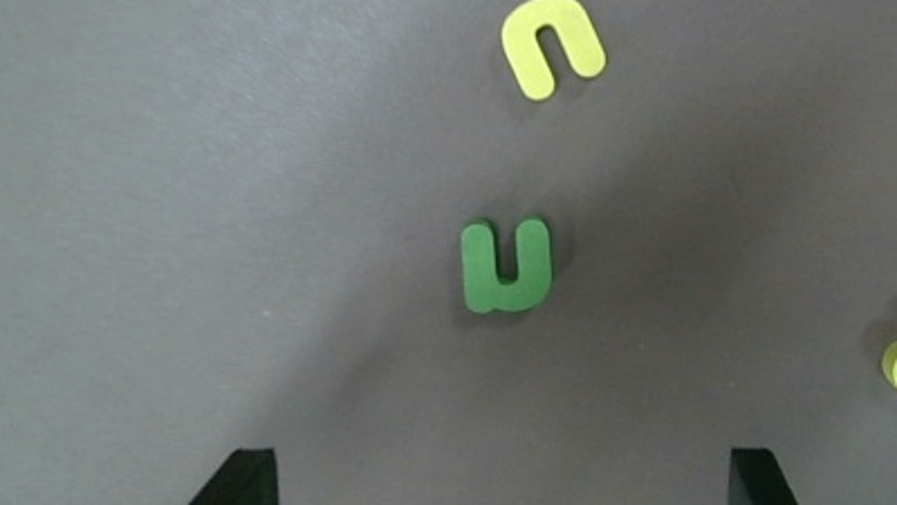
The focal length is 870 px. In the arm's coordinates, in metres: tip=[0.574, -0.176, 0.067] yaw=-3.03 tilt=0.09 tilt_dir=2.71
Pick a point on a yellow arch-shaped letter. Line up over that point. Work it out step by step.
Yellow arch-shaped letter: pixel (548, 12)
Spot straight below the gripper: (499, 338)
Offset right in the picture: about 0.015 m
Offset up in the picture: about 0.088 m
Picture right, in the arm's axes = (cos(yaw), sin(yaw)) = (cos(-3.03), sin(-3.03)) = (-0.994, -0.111)
Picture up, in the arm's axes = (-sin(yaw), cos(yaw)) = (0.111, -0.994)
Move = offset right * picture right + offset up * picture up = 0.015 * (-0.994, -0.111) + 0.088 * (0.111, -0.994) = (-0.005, -0.089) m
Goal = tip + move = (0.574, -0.176) + (-0.005, -0.089) = (0.569, -0.265) m
Distance to move = sqrt((-0.005)^2 + (-0.089)^2) = 0.089 m
Lined up before moving (within 0.02 m)? 0.089 >= 0.02, so no
